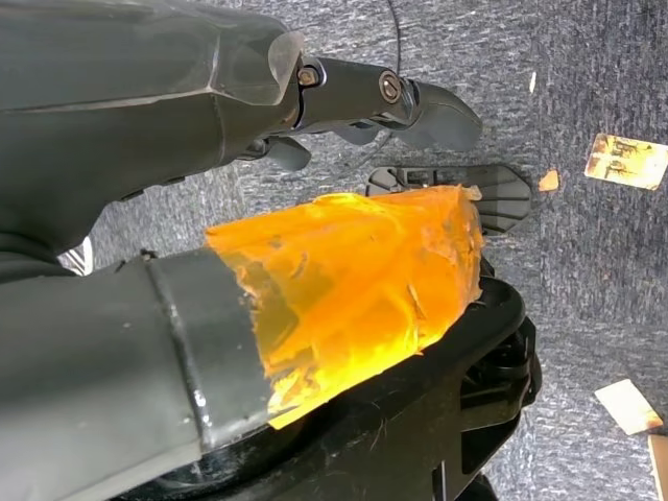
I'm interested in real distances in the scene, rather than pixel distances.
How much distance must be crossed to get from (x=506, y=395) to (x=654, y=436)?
0.584 metres

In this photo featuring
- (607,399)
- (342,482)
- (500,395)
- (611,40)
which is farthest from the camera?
(607,399)

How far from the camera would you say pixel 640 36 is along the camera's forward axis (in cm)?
49.0

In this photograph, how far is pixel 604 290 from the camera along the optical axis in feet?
1.979

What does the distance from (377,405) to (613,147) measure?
51.9cm

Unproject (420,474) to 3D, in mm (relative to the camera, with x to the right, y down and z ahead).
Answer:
(41, 107, 212)

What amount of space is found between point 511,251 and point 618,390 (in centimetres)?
26.8

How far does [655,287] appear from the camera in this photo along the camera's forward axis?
0.574m

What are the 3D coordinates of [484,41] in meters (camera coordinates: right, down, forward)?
(0.192, -0.267, 0.564)

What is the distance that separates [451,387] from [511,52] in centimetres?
49.3

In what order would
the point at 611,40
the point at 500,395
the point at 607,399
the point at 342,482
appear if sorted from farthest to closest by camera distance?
the point at 607,399 > the point at 611,40 > the point at 500,395 > the point at 342,482

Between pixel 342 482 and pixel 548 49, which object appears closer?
pixel 342 482

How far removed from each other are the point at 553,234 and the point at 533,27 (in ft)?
0.875

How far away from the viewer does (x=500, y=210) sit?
0.615 meters

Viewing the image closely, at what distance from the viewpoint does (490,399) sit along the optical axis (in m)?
0.238

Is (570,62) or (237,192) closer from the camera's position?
(570,62)

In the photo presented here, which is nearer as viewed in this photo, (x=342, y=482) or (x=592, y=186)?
(x=342, y=482)

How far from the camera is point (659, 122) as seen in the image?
509 millimetres

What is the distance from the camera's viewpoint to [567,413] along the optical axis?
0.694 m

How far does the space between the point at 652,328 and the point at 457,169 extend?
13.73 inches

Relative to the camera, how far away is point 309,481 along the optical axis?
167 mm

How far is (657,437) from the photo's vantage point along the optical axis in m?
0.636

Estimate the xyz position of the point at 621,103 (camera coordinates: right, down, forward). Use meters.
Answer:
(0.346, -0.176, 0.519)
